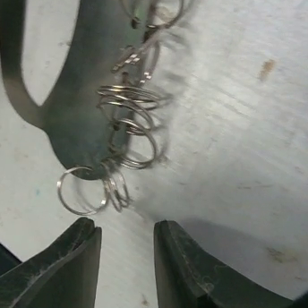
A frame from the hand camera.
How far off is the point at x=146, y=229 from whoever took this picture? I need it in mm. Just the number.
169
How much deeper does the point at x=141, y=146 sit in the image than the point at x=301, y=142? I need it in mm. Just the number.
31
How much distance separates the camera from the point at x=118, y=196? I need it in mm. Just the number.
172
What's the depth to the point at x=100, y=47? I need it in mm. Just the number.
158
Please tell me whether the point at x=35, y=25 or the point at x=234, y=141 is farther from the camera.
point at x=35, y=25
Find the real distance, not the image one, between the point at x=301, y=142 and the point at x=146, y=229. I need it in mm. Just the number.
74
